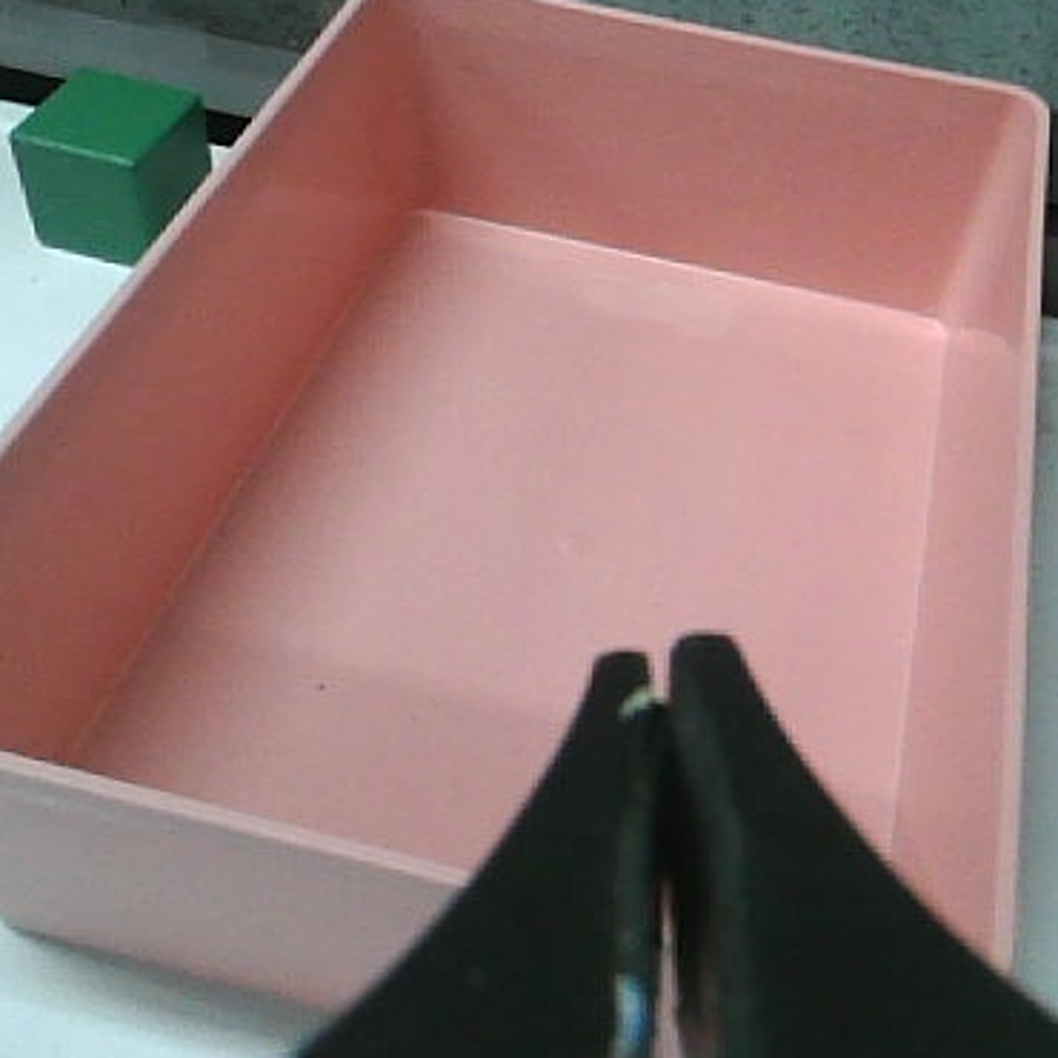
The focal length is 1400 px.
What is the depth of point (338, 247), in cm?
49.4
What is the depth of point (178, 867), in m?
0.289
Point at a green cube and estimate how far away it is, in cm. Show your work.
Position in the image: (112, 155)
Opposite edges: (84, 254), (126, 79)
Apparent size = √((126 − 84)² + (254 − 79)²) = 180 px
Actual size ≈ 6.7 cm
Depth = focal length × actual size / apparent size = 1400 × 6.7 / 180 = 52.1 cm
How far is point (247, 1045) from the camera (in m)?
0.333
